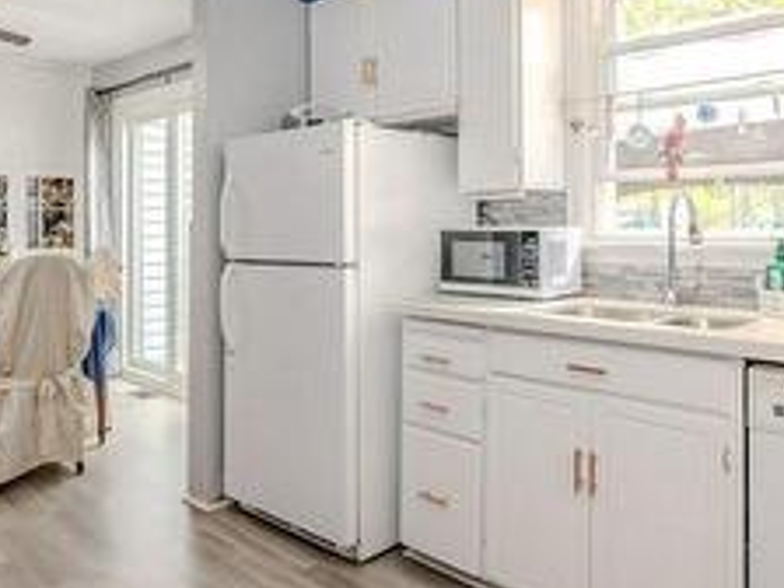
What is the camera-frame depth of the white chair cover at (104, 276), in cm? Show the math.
Opposite edges: (102, 248), (109, 303)
True size across the line of sight ≈ 31.4 cm
Apparent size = √((109 - 102)² + (303 - 248)²) = 55 px
Focal length ≈ 760 px
Depth = focal length × true size / apparent size = 760 × 31.4 / 55 = 433.9 cm
